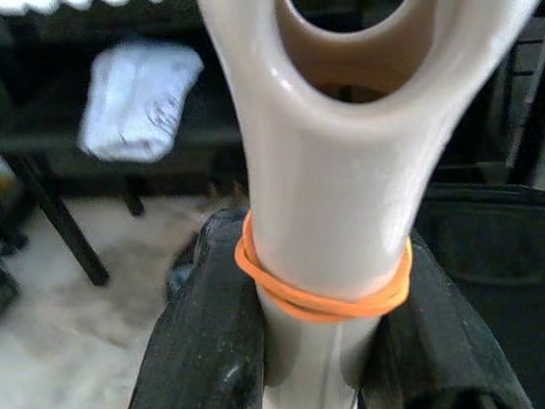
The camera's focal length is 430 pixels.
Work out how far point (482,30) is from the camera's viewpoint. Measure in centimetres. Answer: ~4.7 cm
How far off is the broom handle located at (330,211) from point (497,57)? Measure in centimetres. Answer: ~2.7 cm
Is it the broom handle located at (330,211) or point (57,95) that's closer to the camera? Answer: the broom handle located at (330,211)
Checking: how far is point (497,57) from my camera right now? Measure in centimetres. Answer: ~4.9 cm
